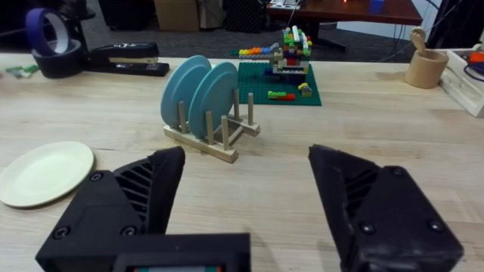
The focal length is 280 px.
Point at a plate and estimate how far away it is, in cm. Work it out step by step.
Position in the image: (190, 72)
Edge pixels: (165, 122), (198, 56)
Apparent size = √((198 − 165)² + (122 − 56)²) = 74 px
Actual size ≈ 10.4 cm
Distance from the camera = focal length × actual size / apparent size = 280 × 10.4 / 74 = 39.4 cm
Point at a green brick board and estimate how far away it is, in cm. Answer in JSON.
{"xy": [255, 83], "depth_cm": 55.2}
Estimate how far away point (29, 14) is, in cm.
52.4
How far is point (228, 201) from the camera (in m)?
0.341
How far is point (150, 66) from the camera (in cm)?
58.7
